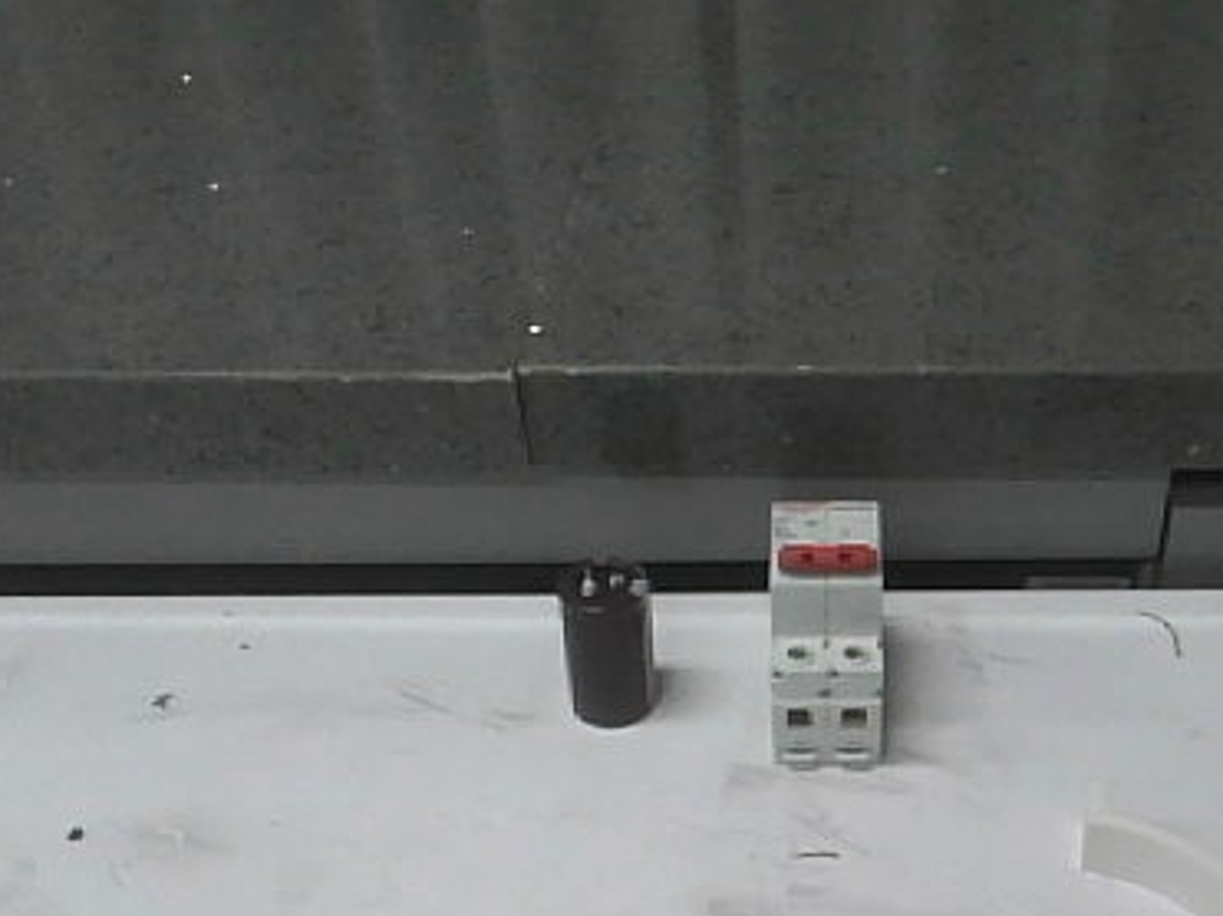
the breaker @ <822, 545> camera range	50.5 cm
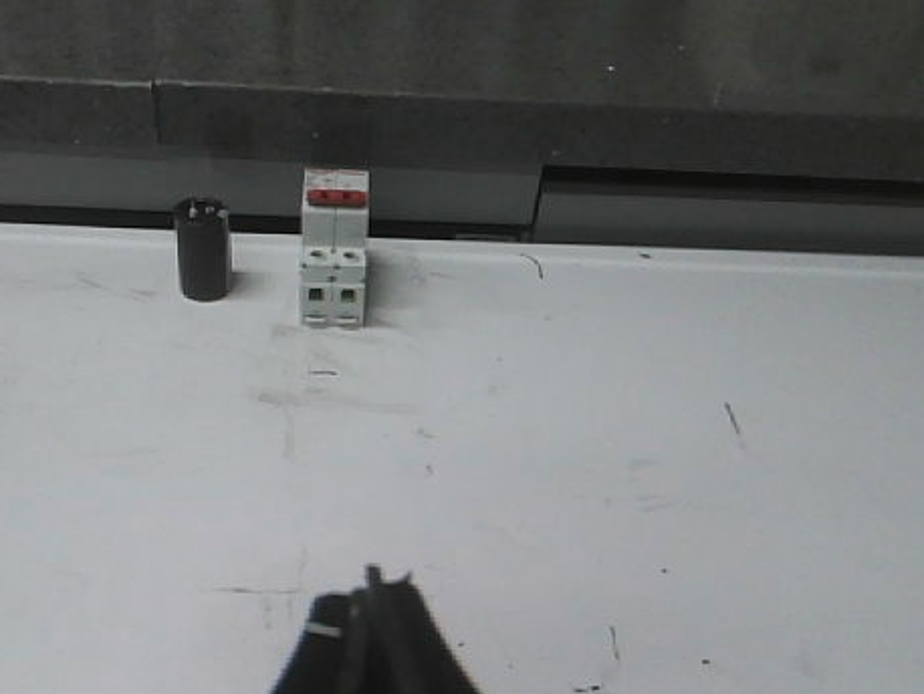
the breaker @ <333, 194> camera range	51.7 cm
